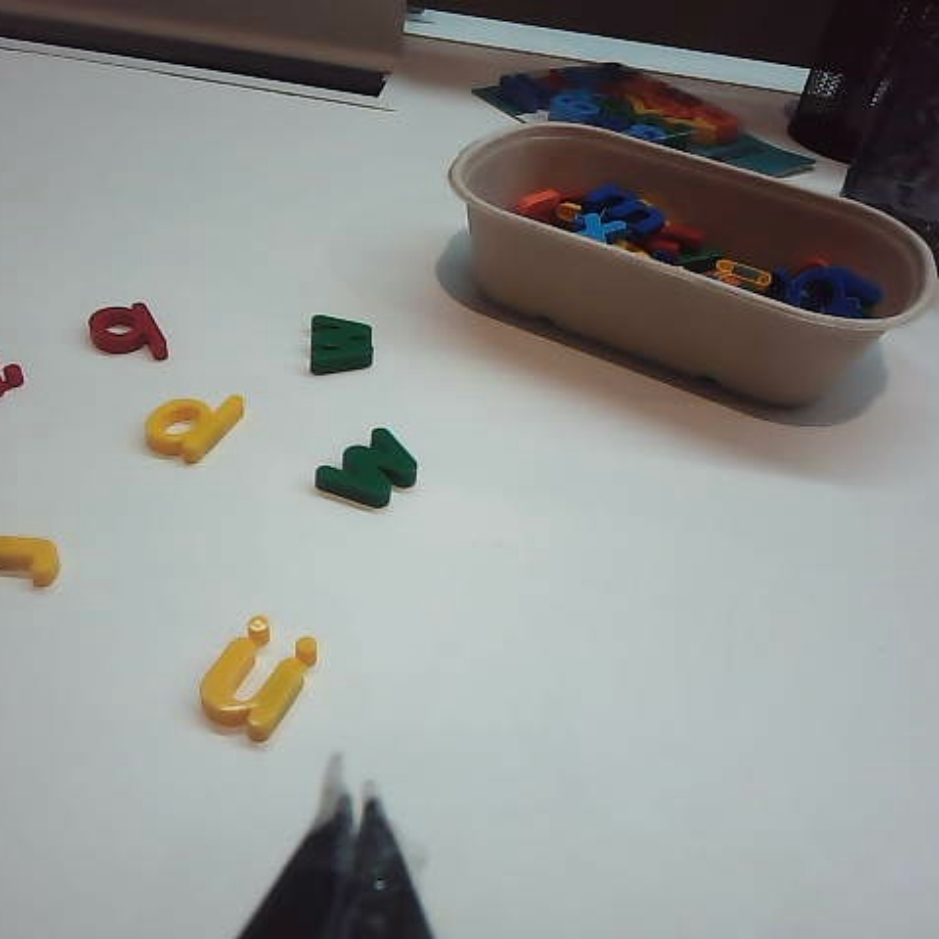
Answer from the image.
Operator: Whats the length of the beige tray
Robot: 155 mm
Operator: Tell me how far into the scene the beige tray sits, measured from the camera.
Robot: 327 mm
Operator: What distance is the yellow letter from the camera at?
Robot: 223 mm
